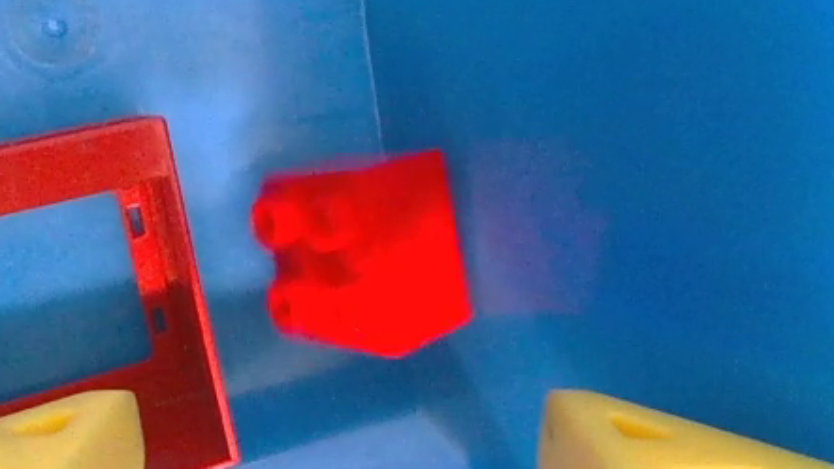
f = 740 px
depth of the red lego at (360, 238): 5 inches
